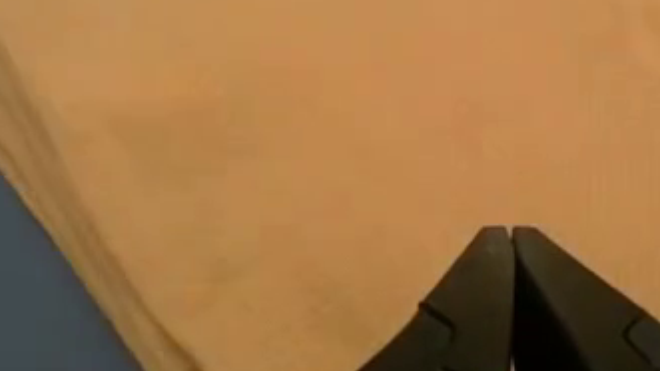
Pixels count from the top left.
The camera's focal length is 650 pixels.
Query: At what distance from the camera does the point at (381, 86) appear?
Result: Approx. 18.7cm.
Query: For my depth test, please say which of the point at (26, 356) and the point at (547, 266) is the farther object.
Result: The point at (26, 356).
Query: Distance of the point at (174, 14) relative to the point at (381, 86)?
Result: Approx. 6.3cm.
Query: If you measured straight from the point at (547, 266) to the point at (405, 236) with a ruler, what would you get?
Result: Approx. 8.8cm.
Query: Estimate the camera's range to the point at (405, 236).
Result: Approx. 17.1cm.
